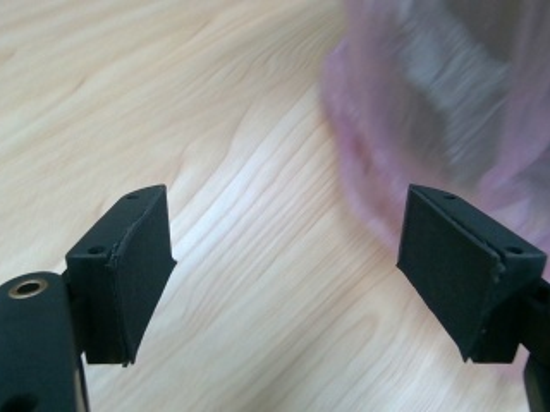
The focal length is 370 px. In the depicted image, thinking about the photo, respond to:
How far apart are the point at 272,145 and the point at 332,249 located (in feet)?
0.237

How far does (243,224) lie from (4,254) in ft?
0.360

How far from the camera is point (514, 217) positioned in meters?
0.198

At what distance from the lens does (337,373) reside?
14.6 cm

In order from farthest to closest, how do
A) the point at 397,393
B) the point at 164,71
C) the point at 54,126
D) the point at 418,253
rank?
1. the point at 164,71
2. the point at 54,126
3. the point at 397,393
4. the point at 418,253

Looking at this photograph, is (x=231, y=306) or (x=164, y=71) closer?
(x=231, y=306)

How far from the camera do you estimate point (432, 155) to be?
0.220 meters

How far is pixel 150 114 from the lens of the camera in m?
0.221

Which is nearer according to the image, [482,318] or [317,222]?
[482,318]

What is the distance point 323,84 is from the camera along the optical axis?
0.819 ft

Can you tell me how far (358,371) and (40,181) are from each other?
0.582ft

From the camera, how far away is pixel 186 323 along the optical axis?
0.496ft

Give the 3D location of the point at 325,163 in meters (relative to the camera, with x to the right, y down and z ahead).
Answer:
(0.028, -0.023, 0.208)

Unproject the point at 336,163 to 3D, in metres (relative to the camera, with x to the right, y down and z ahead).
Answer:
(0.034, -0.023, 0.209)

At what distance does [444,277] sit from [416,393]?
80 mm

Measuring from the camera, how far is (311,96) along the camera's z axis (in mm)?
242

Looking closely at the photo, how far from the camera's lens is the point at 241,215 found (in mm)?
184

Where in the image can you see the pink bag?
[495,110]
